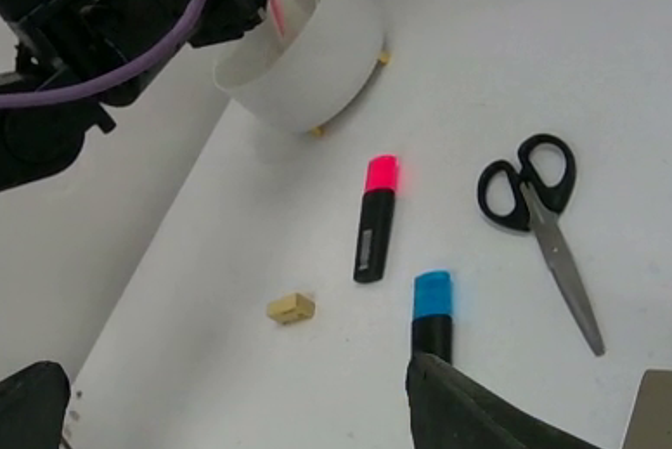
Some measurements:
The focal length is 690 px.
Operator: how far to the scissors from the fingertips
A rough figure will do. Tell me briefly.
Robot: 0.33 meters from the fingertips.
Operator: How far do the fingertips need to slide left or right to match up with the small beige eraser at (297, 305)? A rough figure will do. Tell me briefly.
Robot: Should be 0.04 meters to the right.
